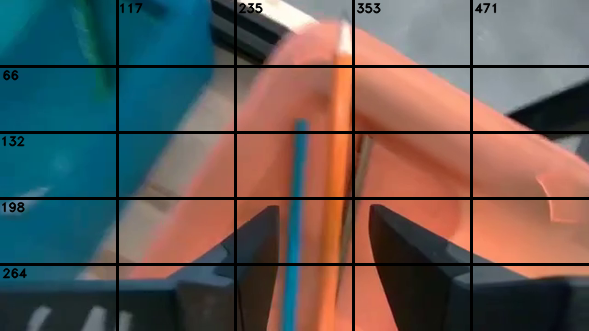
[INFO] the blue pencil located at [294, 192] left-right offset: left by 1.3 cm
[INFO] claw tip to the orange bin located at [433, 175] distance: 8.7 cm
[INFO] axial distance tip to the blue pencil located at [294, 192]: 4.8 cm
